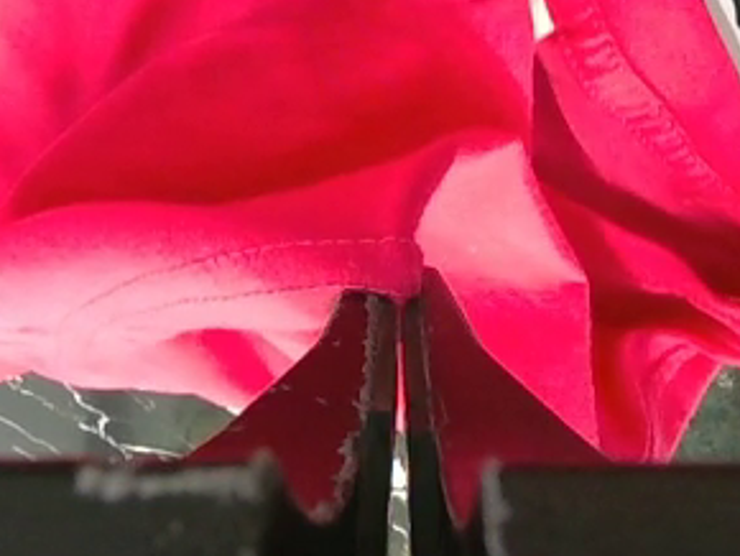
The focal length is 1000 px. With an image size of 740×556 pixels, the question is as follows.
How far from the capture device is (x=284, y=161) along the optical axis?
21.8 centimetres

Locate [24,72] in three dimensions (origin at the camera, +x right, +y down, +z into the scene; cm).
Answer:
(-8.4, -5.0, 24.1)

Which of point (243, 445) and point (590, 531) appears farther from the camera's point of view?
point (243, 445)

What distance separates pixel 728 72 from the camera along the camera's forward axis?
18.7cm

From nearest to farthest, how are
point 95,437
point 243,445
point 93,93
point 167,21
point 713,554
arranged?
point 713,554 < point 243,445 < point 167,21 < point 93,93 < point 95,437

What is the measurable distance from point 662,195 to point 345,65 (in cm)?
7.7

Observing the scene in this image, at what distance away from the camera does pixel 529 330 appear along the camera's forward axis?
202 mm

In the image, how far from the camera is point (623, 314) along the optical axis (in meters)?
0.241

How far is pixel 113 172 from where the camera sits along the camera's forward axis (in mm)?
245

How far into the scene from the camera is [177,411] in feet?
1.296

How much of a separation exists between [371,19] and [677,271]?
94mm

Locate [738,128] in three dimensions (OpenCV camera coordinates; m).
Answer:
(0.074, -0.030, 0.196)

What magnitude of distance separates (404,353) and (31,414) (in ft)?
1.163

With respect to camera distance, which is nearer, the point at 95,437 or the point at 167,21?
the point at 167,21

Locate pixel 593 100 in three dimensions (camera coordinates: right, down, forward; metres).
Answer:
(0.045, -0.036, 0.199)

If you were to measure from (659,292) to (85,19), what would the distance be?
5.74 inches

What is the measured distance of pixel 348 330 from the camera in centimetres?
11.8

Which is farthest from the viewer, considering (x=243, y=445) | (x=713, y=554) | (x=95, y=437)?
(x=95, y=437)

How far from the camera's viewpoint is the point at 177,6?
0.211m

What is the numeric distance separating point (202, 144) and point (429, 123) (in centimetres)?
5.7

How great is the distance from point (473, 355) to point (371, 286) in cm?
3.8

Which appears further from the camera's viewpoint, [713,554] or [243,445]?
[243,445]

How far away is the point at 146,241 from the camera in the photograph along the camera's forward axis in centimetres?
21.0
